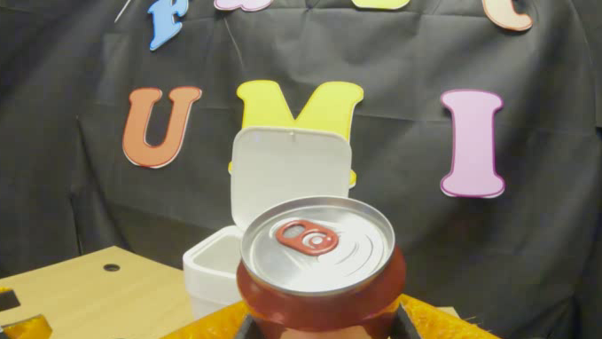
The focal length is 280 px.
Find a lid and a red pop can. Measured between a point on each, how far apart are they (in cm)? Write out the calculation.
Lid: pixel (289, 160), depth ≈ 43.1 cm
Red pop can: pixel (321, 271), depth ≈ 9.0 cm
Difference across the image ≈ 8.5 cm
Depth difference = 43.1 − 9.0 = 34.1 cm
Straight-line distance = √(difference across the image² + depth difference²) = √(8.5² + 34.1²) = 35.1 cm
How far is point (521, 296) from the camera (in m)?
0.59
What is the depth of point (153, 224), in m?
0.74
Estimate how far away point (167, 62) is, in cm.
77.2
